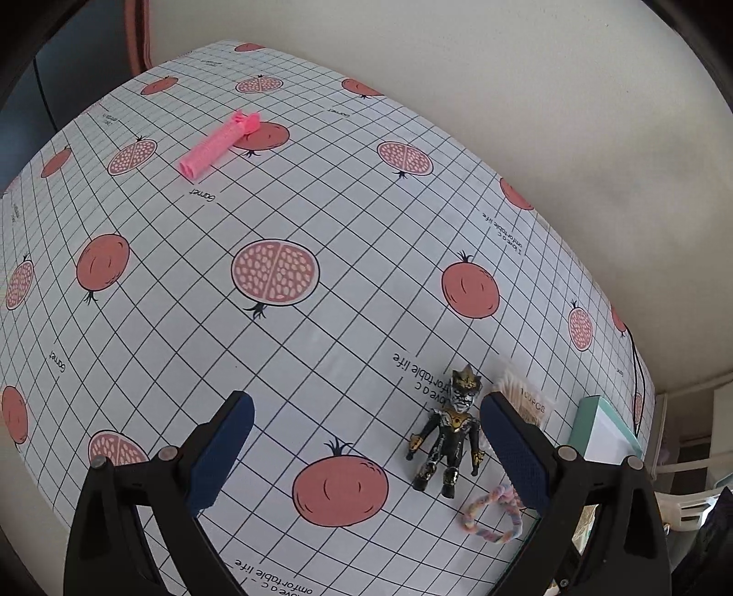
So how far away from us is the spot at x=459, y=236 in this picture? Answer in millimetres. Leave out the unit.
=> 284
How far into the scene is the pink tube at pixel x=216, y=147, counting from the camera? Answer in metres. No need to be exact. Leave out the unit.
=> 0.22
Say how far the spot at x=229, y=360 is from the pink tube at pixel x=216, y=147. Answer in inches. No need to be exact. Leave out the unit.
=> 8
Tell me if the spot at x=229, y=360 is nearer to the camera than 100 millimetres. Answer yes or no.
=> no
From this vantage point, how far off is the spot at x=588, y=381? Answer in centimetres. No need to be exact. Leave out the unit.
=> 28
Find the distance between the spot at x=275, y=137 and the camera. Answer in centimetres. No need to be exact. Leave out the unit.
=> 26
